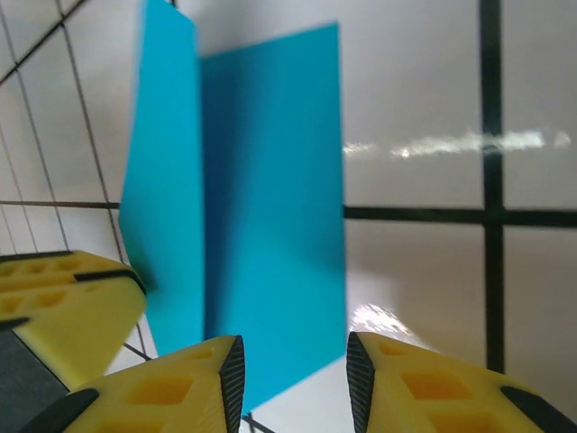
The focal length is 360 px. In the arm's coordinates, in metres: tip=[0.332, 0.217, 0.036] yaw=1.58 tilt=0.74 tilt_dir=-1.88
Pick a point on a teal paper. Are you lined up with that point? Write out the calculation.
Teal paper: at (271, 104)
Going straight down, the gripper lands at: (346, 315)
Gap right in the image ≈ -0.025 m
Gap up in the image ≈ 0.064 m
Image right, in the arm's axes = (cos(yaw), sin(yaw)) = (cos(1.58), sin(1.58)) = (-0.009, 1.000)
Image up, in the arm's axes = (-sin(yaw), cos(yaw)) = (-1.000, -0.009)
Move = gap right · image right + gap up · image up = -0.025 · (-0.009, 1.000) + 0.064 · (-1.000, -0.009) = (-0.064, -0.026) m
Goal = tip + move = (0.332, 0.217) + (-0.064, -0.026) = (0.268, 0.191) m
Length of the move = √((-0.064)² + (-0.026)²) = 0.069 m
Lined up (within 0.02 m)? 0.069 ≥ 0.02, so no
